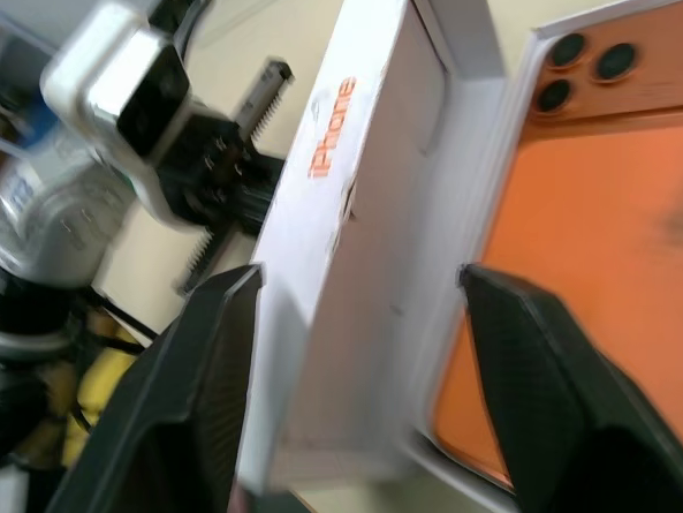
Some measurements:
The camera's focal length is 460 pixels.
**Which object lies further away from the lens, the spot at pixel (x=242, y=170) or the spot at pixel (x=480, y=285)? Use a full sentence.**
Of the spot at pixel (x=242, y=170) and the spot at pixel (x=480, y=285), the one farther from the camera is the spot at pixel (x=242, y=170).

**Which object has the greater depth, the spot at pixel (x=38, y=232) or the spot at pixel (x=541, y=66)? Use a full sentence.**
Out of the spot at pixel (x=38, y=232) and the spot at pixel (x=541, y=66), the one further from the camera is the spot at pixel (x=38, y=232).

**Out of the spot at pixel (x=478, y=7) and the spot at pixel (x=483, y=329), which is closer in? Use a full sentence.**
Between the spot at pixel (x=478, y=7) and the spot at pixel (x=483, y=329), the one more in the foreground is the spot at pixel (x=483, y=329).

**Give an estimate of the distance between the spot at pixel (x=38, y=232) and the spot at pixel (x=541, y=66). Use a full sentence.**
A straight line from the spot at pixel (x=38, y=232) to the spot at pixel (x=541, y=66) would be 0.262 m long.

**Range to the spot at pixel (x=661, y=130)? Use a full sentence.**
The camera sees the spot at pixel (x=661, y=130) at a depth of 0.153 m.

